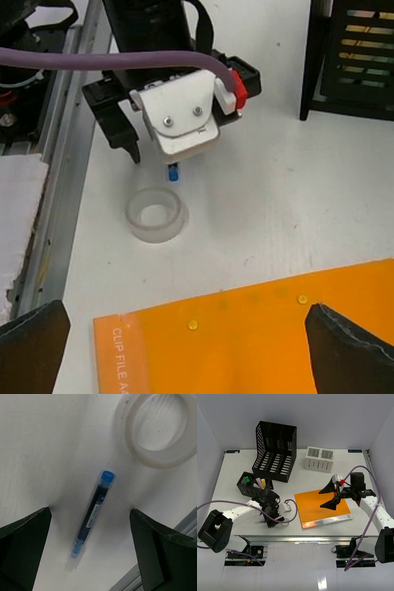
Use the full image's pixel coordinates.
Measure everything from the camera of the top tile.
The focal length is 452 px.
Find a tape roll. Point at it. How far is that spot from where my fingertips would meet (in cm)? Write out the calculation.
Where the fingertips would meet: at (185, 315), depth ≈ 14.9 cm
Tape roll: at (156, 229), depth ≈ 39.0 cm
Ahead = object depth - fingertip depth = 39.0 - 14.9 = 24.1 cm
Right of the fingertips ≈ -3.5 cm
Down from the fingertips ≈ -4.8 cm
Straight-line distance = √(ahead² + right² + down²) = √(24.1² + (-3.5)² + (-4.8)²) = 24.8 cm
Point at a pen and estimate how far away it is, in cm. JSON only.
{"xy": [173, 173], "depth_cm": 43.5}
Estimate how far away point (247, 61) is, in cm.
52.4
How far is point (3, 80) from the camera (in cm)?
50.0
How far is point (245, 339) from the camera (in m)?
0.335
